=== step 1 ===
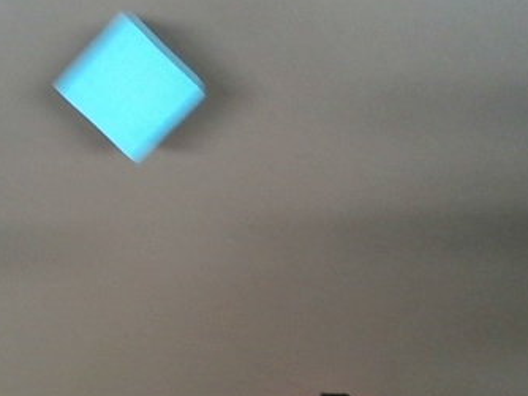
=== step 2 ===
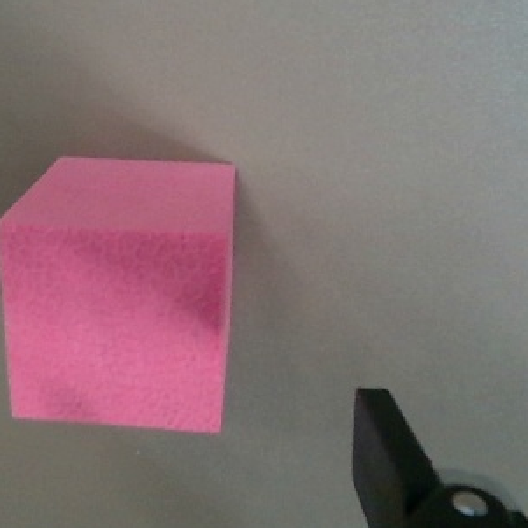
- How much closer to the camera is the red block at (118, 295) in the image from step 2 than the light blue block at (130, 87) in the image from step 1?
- 183 millimeters.
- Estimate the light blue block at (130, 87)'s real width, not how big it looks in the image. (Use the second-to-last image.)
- Around 67 millimeters.
